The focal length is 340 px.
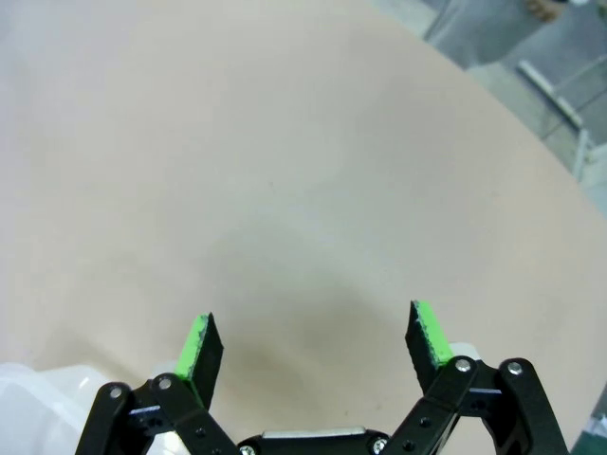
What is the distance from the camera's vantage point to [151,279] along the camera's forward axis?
242mm

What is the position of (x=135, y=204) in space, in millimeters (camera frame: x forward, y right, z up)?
(247, -136, 23)

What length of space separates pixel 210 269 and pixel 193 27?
226 mm

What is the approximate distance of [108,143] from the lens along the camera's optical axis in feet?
0.820

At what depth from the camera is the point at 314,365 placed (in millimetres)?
250

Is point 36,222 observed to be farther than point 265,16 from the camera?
No

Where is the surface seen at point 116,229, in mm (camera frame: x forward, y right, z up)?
(242, -151, 3)

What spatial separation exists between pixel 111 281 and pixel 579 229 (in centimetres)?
46.6

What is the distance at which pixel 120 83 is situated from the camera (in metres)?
0.258

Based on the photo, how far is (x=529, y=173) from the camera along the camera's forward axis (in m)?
0.300

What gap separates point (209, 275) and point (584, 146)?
196.9 centimetres

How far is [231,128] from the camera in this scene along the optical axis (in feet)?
0.868

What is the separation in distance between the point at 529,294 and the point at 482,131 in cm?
16.6

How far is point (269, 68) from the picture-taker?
0.276m

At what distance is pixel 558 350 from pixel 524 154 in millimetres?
209

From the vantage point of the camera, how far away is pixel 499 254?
283mm

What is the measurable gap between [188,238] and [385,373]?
0.187m

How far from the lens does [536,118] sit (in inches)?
53.31

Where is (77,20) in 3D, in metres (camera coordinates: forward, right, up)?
(0.260, -0.252, 0.233)
